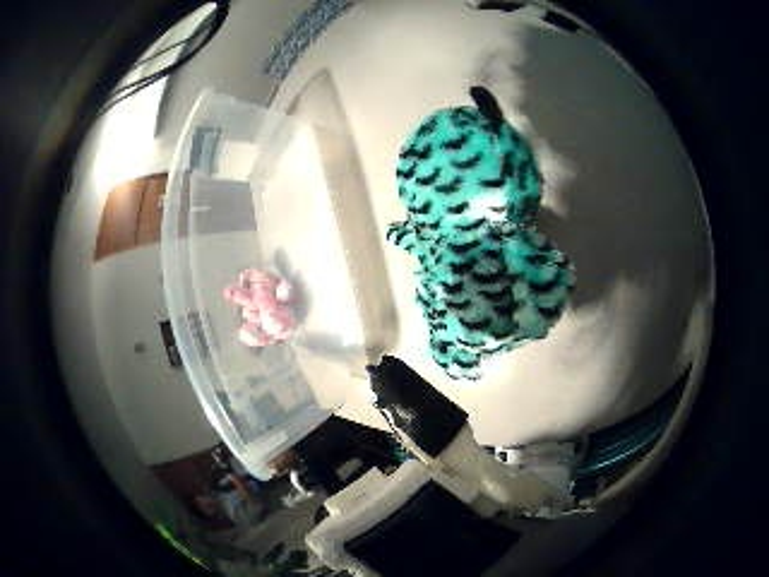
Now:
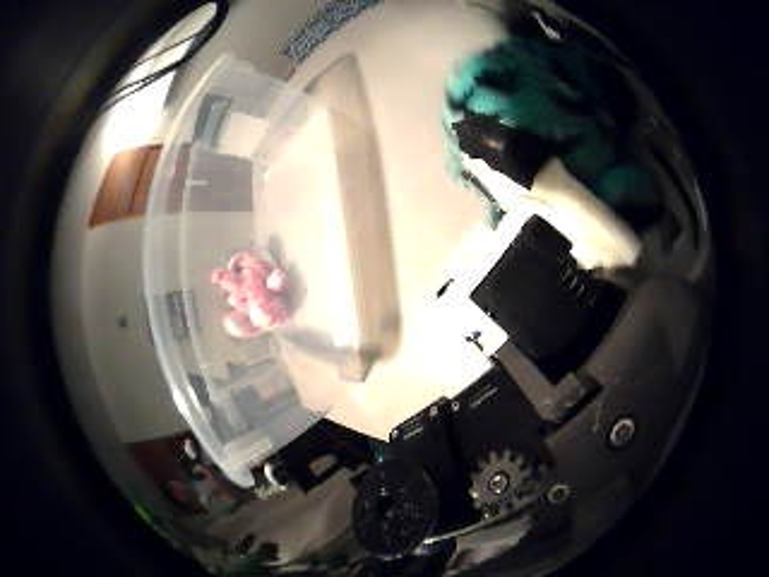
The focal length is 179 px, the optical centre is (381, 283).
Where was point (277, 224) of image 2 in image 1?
[280, 238]
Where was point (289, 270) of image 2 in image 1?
[295, 280]
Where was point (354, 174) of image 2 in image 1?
[342, 185]
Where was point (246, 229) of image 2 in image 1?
[251, 246]
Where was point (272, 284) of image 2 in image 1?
[280, 295]
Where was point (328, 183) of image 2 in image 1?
[319, 196]
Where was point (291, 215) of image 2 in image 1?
[290, 230]
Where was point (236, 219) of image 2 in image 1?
[241, 238]
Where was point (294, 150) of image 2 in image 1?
[284, 170]
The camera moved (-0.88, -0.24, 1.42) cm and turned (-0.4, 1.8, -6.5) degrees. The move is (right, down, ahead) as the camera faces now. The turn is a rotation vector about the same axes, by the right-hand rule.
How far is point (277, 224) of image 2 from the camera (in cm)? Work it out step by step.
Match in image 1: (280, 238)
Lens distortion: too large to triangulate
Estimated depth: about 13.5 cm
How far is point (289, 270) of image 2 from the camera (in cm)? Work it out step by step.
Match in image 1: (295, 280)
Lens distortion: small
With the camera's turn undone = (295, 280) rotated by (0.4, -1.8, 6.5) degrees = (289, 268)
Disparity in y = 268 - 270 = -2 px, too small to triangulate
Estimated depth: about 14.4 cm
